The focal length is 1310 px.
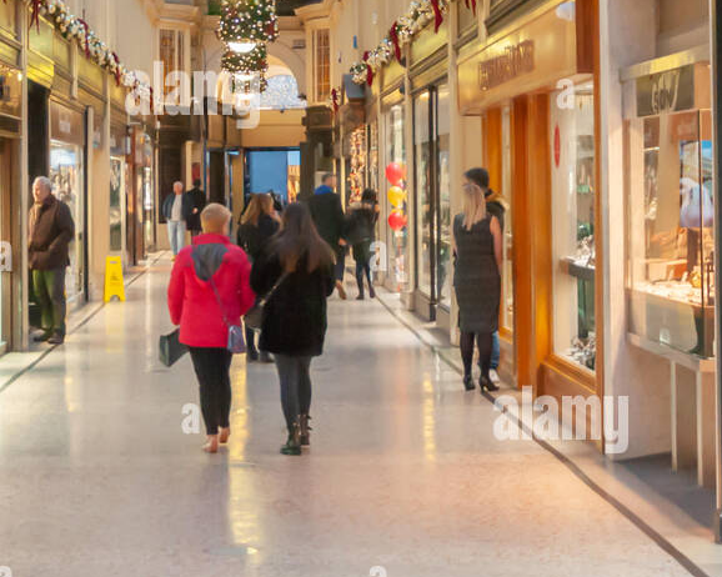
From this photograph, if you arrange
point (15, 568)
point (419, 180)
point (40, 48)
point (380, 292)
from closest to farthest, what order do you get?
point (15, 568)
point (40, 48)
point (419, 180)
point (380, 292)

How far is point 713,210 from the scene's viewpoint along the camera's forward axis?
19.3 ft

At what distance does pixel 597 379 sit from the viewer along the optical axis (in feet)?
26.1

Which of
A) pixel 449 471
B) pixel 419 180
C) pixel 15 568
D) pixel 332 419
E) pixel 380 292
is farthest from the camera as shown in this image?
pixel 380 292

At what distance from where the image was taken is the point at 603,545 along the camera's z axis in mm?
5803

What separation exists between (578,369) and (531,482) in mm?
2194

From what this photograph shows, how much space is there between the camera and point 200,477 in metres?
6.98

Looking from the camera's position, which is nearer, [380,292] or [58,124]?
[58,124]

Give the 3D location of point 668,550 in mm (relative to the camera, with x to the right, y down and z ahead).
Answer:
(1248, 1063, 5744)

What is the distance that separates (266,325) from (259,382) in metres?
3.17

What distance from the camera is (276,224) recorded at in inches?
446

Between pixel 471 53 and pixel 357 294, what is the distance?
7368mm

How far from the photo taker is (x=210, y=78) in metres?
35.0

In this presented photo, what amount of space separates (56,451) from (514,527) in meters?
2.83

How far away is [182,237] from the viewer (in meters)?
24.8

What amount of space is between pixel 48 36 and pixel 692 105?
8.96 meters

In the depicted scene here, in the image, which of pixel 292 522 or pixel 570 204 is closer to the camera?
pixel 292 522

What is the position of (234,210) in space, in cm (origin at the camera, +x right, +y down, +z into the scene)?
(-358, -220, 3694)

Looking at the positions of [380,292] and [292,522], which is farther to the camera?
[380,292]

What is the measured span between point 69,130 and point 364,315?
4229mm

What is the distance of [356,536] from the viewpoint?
19.2ft

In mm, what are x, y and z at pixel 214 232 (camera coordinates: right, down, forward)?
(-870, -327, 7753)

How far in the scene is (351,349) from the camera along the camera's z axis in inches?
499
